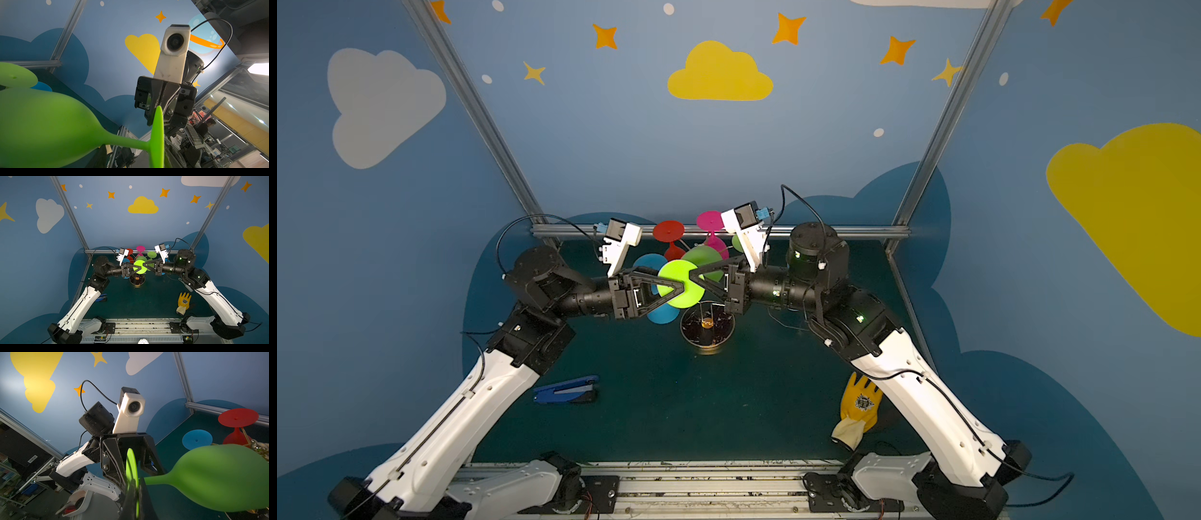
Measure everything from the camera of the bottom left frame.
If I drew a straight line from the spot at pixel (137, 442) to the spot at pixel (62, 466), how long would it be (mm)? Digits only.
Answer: 343
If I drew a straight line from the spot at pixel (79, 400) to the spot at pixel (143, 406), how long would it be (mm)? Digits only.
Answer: 570
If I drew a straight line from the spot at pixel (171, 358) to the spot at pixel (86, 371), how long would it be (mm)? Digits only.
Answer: 567
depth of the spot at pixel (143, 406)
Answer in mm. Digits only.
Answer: 158
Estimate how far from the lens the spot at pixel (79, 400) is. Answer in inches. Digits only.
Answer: 23
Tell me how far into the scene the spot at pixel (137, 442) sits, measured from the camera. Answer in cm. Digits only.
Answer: 18
